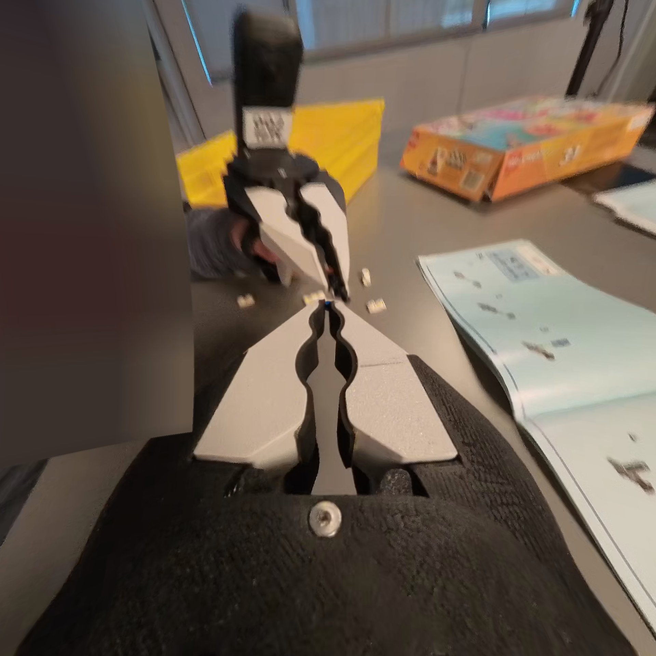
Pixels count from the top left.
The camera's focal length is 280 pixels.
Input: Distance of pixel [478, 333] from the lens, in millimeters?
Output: 216 millimeters.
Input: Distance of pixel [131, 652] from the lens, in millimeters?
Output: 37 millimeters.
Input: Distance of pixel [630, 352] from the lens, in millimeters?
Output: 181 millimeters.
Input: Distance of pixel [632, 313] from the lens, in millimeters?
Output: 205 millimeters.
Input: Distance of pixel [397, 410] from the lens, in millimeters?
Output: 76 millimeters.
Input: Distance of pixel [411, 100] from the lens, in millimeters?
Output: 2410 millimeters.
